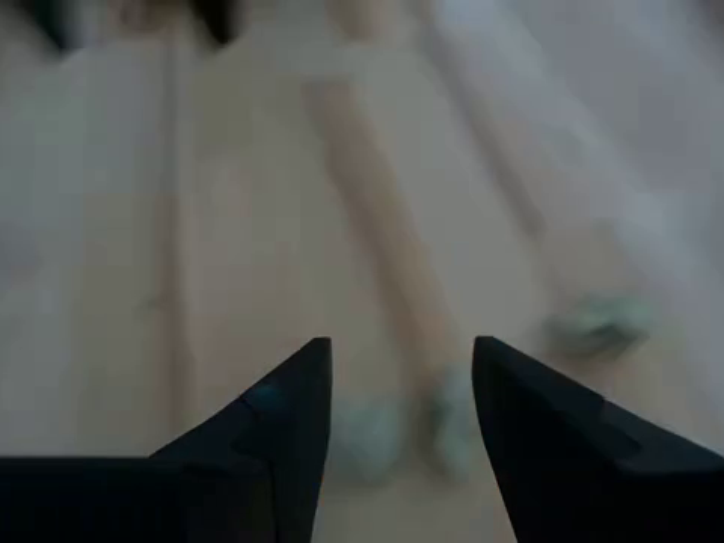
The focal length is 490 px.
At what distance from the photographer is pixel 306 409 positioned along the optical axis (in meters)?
0.078

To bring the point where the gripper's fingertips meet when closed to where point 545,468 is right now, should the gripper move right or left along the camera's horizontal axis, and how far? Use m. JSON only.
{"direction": "right", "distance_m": 0.020}

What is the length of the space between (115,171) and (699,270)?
250 mm

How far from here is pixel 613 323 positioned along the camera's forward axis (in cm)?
16.2

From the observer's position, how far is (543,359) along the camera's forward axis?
17.2 centimetres

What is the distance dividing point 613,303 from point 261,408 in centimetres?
13.7

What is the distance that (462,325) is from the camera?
0.588 ft

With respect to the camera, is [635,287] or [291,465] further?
[635,287]

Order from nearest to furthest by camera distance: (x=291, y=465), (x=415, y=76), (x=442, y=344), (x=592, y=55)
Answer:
(x=291, y=465) → (x=442, y=344) → (x=415, y=76) → (x=592, y=55)

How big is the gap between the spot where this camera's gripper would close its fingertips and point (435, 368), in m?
0.063

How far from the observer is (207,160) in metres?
0.222

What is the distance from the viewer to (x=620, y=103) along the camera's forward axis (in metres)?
0.263

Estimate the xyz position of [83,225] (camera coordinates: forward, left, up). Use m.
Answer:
(0.197, 0.113, 0.019)

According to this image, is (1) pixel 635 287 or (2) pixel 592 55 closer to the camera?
(1) pixel 635 287

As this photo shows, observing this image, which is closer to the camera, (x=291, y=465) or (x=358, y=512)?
(x=291, y=465)

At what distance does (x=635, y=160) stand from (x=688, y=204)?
31mm

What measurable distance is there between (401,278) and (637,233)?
4.10 inches

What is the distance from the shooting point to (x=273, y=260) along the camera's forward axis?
19.1cm

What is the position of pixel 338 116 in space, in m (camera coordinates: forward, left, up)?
(0.245, 0.012, 0.077)

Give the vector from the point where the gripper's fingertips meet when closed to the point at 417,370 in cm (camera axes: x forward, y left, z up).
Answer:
(5.8, -1.1, -1.4)

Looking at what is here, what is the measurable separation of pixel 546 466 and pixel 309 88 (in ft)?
0.754

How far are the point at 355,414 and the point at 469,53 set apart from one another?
22.4cm

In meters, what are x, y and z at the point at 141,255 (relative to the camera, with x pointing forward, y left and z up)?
(0.189, 0.086, 0.006)

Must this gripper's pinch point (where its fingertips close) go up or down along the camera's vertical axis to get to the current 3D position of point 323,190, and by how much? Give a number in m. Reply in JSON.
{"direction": "up", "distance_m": 0.054}

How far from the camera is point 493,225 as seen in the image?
208 millimetres

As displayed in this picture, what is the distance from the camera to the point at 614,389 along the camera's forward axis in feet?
0.549

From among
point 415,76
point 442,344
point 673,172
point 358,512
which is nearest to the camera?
point 358,512
